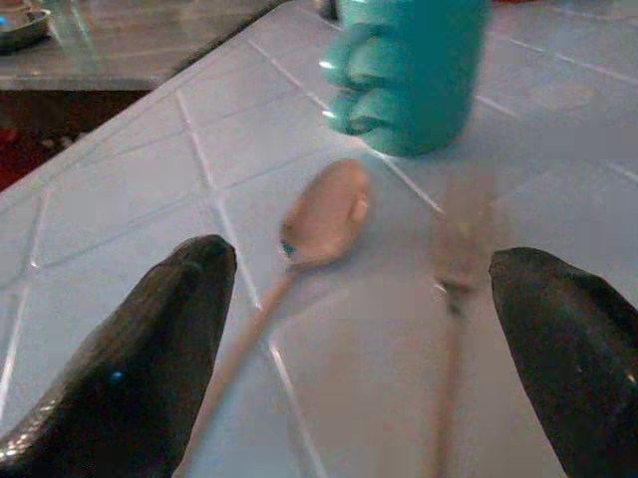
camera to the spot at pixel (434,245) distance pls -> 19.3 centimeters.
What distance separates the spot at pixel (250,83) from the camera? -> 41.1 centimeters.
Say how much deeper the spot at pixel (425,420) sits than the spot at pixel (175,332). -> 6.1 centimeters.
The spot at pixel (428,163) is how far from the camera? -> 25.3 centimeters.
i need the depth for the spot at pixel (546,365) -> 7.8 centimeters.
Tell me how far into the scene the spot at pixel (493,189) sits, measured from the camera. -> 22.6 centimeters.
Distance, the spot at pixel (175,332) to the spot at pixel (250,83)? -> 38.6 centimeters.
